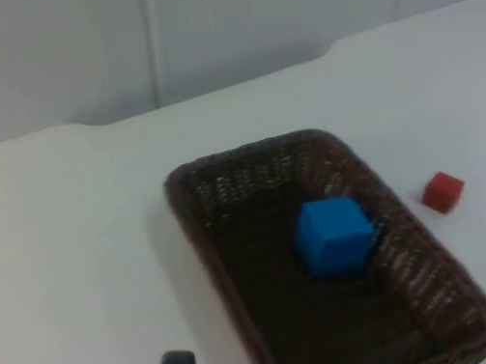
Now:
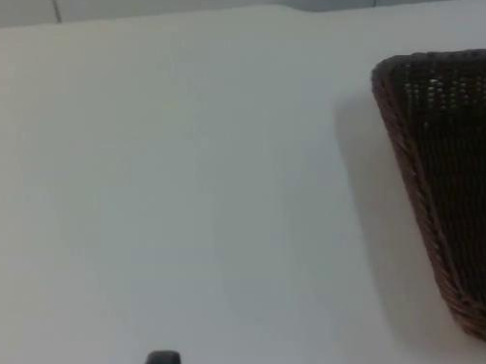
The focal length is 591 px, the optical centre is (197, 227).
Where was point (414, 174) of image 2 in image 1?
[219, 280]
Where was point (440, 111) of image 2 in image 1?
[234, 202]
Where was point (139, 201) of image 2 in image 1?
out of view
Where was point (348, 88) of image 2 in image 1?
[151, 195]
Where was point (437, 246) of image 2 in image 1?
[253, 348]
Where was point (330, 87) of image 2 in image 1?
[135, 197]
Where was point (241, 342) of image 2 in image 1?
out of view
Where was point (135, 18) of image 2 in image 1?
out of view
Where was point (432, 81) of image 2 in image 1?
[219, 179]
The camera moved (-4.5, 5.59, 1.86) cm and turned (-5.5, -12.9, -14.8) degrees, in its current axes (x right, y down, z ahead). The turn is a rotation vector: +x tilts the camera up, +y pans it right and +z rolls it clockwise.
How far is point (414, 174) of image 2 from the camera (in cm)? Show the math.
In image 1: (219, 280)
Lens distortion: small
Corrected for the turn = (219, 280) rotated by (5.5, 12.9, 14.8) degrees = (346, 246)
Shift in y = 246 - 174 = 72 px
Pixels from centre = 246 - 227 = 19 px
Depth = (focal length × move down - pixels from centre × move ahead) / shift = (591 × 5.59 - 19 × 1.86) / 72 = (3303.69 - 35.34) / 72 = 3268.35 / 72 = 45.4 cm
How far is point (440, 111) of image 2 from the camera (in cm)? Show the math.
In image 1: (234, 202)
Lens distortion: small
Corrected for the turn = (234, 202) rotated by (5.5, 12.9, 14.8) degrees = (384, 171)
Shift in y = 171 - 111 = 60 px
Pixels from centre = 171 - 227 = -56 px
Depth = (focal length × move down - pixels from centre × move ahead) / shift = (591 × 5.59 - (-56) × 1.86) / 60 = (3303.69 - (-104.16)) / 60 = 3407.85 / 60 = 56.8 cm
